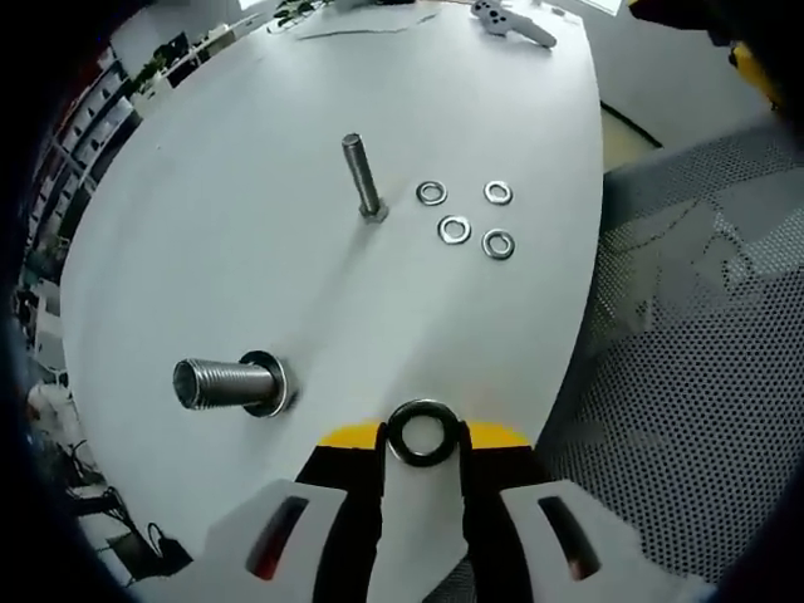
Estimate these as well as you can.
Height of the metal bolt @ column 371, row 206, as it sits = 6.1 cm
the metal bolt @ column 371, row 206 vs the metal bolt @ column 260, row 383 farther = the metal bolt @ column 371, row 206
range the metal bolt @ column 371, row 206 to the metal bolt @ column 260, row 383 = 11.0 cm
